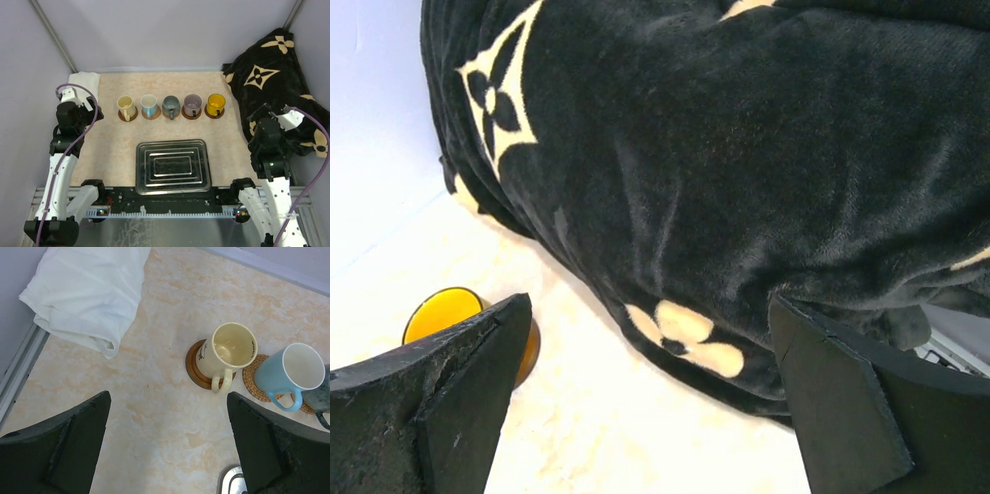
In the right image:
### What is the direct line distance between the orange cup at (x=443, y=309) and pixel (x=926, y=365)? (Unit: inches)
Roughly 16.6 inches.

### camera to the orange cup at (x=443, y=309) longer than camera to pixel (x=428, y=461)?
Yep.

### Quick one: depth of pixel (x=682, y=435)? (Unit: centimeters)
Roughly 38.3 centimeters.

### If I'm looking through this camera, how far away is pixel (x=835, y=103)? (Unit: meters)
Roughly 0.198 meters.

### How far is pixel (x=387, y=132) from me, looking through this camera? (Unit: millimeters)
Roughly 550 millimeters.

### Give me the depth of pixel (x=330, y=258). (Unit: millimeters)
Roughly 590 millimeters.

